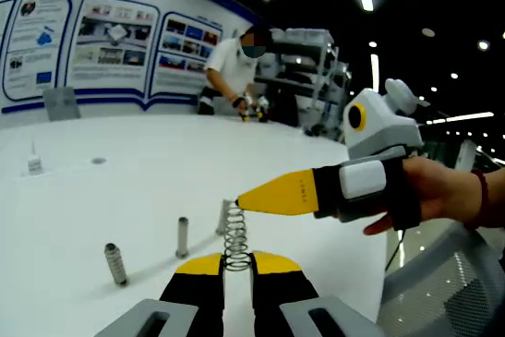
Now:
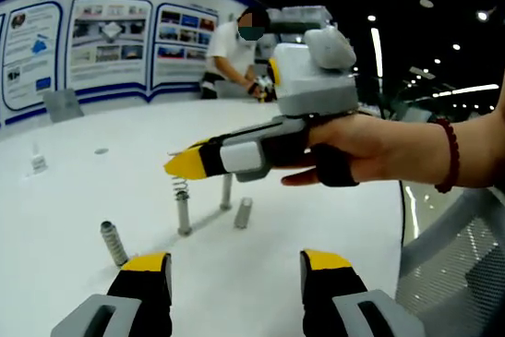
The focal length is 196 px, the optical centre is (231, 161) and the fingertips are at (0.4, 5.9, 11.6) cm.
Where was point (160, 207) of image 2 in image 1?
[158, 228]
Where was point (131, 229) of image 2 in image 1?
[131, 249]
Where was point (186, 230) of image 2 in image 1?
[184, 253]
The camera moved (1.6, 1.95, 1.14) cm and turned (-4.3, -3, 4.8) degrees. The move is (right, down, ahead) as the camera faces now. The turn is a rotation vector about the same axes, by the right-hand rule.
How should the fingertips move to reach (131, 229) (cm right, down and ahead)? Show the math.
Same point in image 1: (131, 249)
Lens distortion: too large to triangulate
Depth ~ 21.2 cm
Right of the camera ~ -12.6 cm
Down from the camera ~ 8.5 cm
Offset = (right, down, depth) - fingertips = (-12.6, 8.5, 21.2) - (0.4, 5.9, 11.6) = (-13.0, 2.6, 9.6) cm
Between the fingers? no
